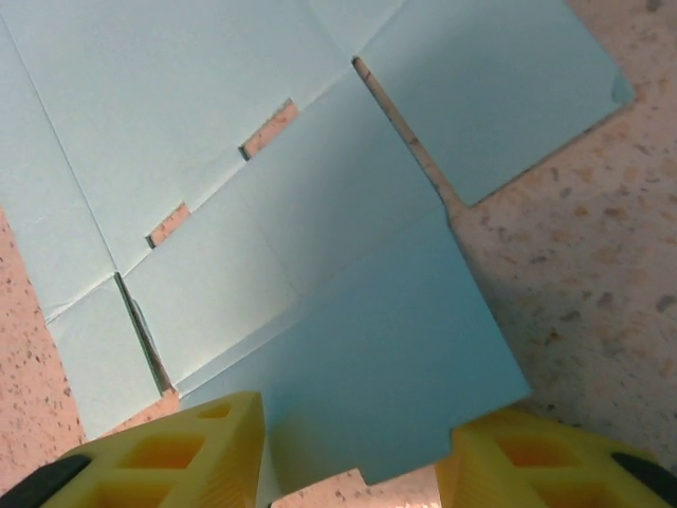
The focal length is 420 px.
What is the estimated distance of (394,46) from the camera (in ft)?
0.307

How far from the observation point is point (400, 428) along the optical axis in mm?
83

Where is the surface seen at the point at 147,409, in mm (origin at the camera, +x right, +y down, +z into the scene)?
(-64, 50, 136)

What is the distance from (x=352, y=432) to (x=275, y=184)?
0.209 feet

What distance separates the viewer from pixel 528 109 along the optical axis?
3.26 inches

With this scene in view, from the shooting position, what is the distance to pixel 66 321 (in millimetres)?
153

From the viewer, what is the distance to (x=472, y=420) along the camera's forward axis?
0.074m

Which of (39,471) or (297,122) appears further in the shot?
(297,122)

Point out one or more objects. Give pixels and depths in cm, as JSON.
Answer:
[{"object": "blank", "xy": [264, 160], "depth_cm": 11.1}]

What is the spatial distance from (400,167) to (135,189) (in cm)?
8.8

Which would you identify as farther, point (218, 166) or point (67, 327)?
point (67, 327)

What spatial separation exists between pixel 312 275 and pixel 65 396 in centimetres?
12.1

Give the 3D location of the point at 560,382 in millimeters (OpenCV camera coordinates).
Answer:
(44, 25, 83)

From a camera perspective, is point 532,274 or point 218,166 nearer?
point 532,274

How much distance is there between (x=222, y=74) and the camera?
0.115 m

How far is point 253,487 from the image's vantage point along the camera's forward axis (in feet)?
0.279

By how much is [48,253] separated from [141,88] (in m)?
0.075

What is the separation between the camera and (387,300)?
3.81 inches
